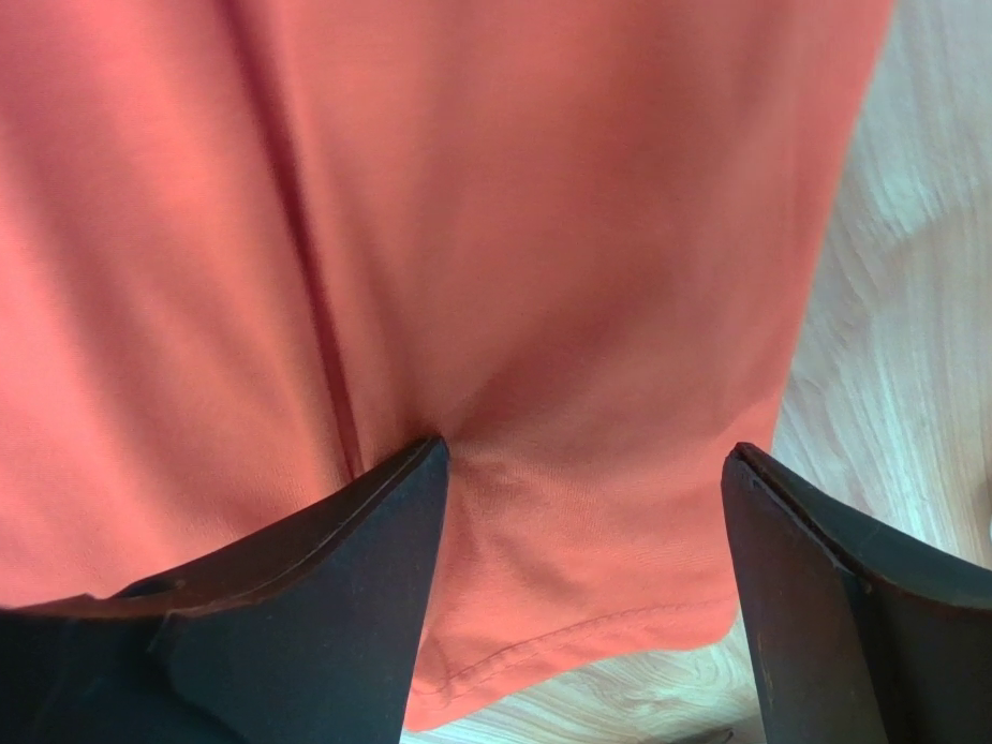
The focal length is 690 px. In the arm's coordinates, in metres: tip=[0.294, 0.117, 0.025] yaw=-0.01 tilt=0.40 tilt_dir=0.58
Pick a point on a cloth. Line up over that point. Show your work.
Cloth: pixel (520, 201)
Spot straight below the gripper: (569, 431)
Offset right in the picture ≈ -0.007 m
Offset up in the picture ≈ 0.054 m
Picture right, in the arm's axes = (cos(yaw), sin(yaw)) = (cos(-0.01), sin(-0.01)) = (1.000, -0.010)
Picture up, in the arm's axes = (-sin(yaw), cos(yaw)) = (0.010, 1.000)
Move = offset right * picture right + offset up * picture up = -0.007 * (1.000, -0.010) + 0.054 * (0.010, 1.000) = (-0.006, 0.054) m
Target = tip + move = (0.294, 0.117) + (-0.006, 0.054) = (0.288, 0.171) m
Length of the move = sqrt((-0.006)^2 + 0.054^2) = 0.054 m
Lined up before moving (within 0.02 m)? 0.054 >= 0.02, so no
